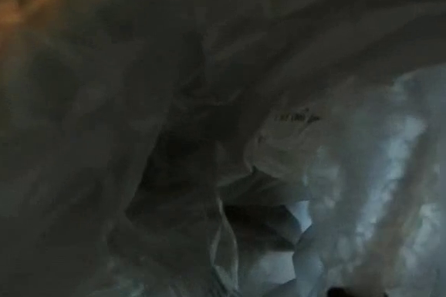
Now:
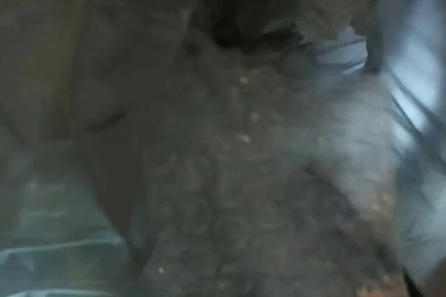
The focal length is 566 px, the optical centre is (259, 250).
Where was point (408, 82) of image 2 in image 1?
hidden
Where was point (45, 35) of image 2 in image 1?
out of view
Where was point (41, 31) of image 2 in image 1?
out of view
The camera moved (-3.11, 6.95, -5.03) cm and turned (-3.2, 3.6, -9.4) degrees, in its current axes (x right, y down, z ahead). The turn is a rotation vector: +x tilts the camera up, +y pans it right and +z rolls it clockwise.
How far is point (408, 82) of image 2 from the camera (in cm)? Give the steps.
Match in image 1: hidden, so can't triangulate
Depth: about 29.7 cm
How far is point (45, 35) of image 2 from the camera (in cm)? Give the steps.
Match in image 1: out of view, so can't triangulate
Depth: about 13.0 cm
